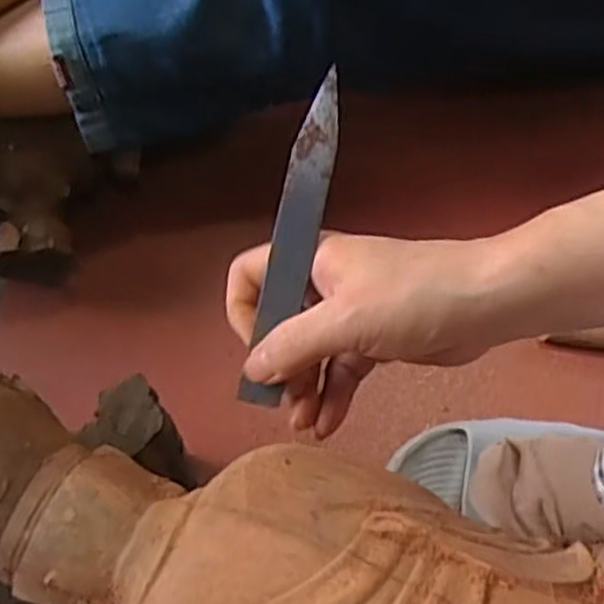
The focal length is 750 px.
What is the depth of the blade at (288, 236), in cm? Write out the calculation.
Edges: (333, 66), (258, 406)
True size ≈ 15.4 cm
Size in pixels = √((333 − 258)² + (406 − 66)²) = 348 px
Distance = focal length × true size / size in pixels = 750 × 15.4 / 348 = 33.2 cm
